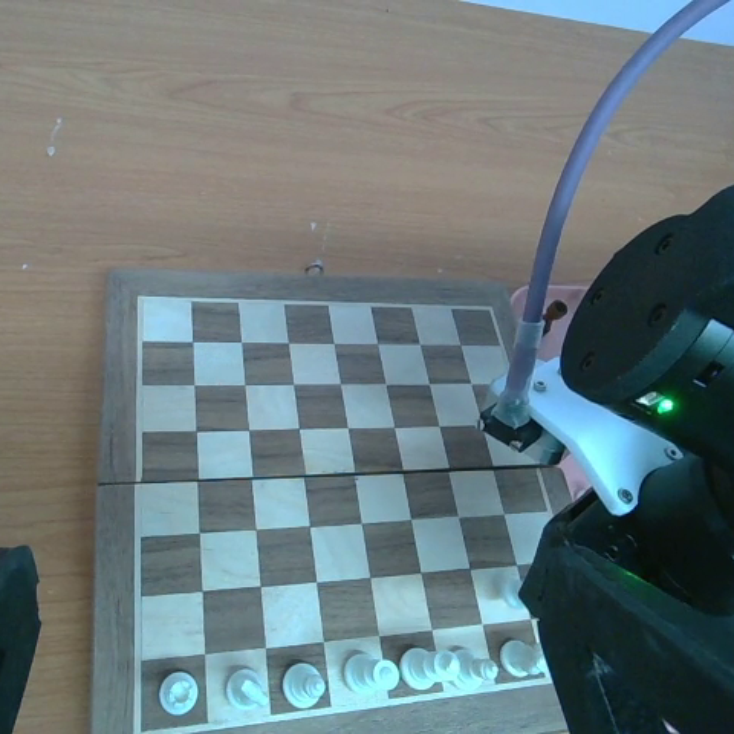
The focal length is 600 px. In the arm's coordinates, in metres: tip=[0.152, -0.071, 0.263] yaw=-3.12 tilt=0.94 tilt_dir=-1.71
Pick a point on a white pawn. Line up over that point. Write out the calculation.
White pawn: pixel (369, 673)
Spot straight below the gripper: (190, 654)
Gap right in the image ≈ 0.090 m
Gap up in the image ≈ -0.007 m
Image right, in the arm's axes = (cos(yaw), sin(yaw)) = (cos(-3.12), sin(-3.12)) = (-1.000, -0.022)
Image up, in the arm's axes = (-sin(yaw), cos(yaw)) = (0.022, -1.000)
Move = gap right * image right + gap up * image up = 0.090 * (-1.000, -0.022) + (-0.007) * (0.022, -1.000) = (-0.090, 0.005) m
Goal = tip + move = (0.152, -0.071) + (-0.090, 0.005) = (0.062, -0.066) m
Distance to move = sqrt((-0.090)^2 + 0.005^2) = 0.090 m
Already lined up (within 0.02 m)? 0.090 >= 0.02, so no
